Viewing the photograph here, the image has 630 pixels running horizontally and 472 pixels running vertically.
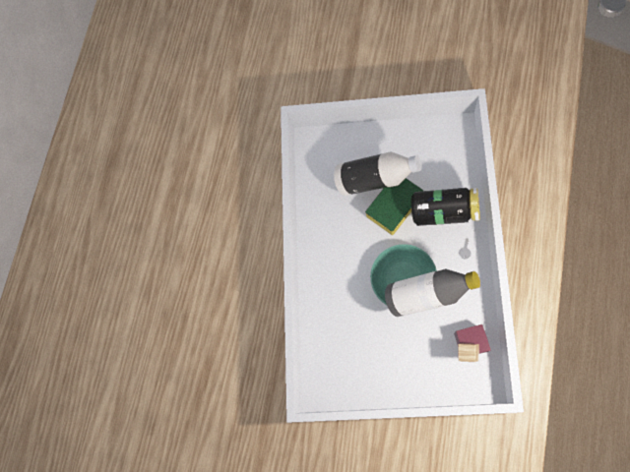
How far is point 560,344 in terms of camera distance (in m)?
1.767

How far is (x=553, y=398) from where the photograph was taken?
1731 millimetres

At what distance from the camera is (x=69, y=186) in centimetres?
128.1

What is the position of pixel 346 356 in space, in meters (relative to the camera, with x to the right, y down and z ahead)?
(0.060, 0.226, 1.101)

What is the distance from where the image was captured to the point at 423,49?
1.243 metres

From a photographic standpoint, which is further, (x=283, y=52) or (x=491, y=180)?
(x=283, y=52)

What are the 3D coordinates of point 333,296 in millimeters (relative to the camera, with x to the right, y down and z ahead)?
(36, 117, 1134)

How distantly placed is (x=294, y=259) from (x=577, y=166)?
1.216 meters

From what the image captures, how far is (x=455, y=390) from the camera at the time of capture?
1.057m

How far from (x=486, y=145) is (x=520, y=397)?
1.509 feet

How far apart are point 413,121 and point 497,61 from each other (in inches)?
8.68

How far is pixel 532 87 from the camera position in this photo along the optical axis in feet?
3.892

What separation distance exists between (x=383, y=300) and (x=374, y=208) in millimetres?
177

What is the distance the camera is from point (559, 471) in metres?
1.679

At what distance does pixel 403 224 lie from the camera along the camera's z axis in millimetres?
1150

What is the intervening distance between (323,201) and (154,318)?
40.7 cm

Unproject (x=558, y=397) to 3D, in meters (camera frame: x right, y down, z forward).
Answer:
(0.732, 0.487, 1.730)

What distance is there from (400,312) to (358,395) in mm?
181

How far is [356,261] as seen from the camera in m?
1.145
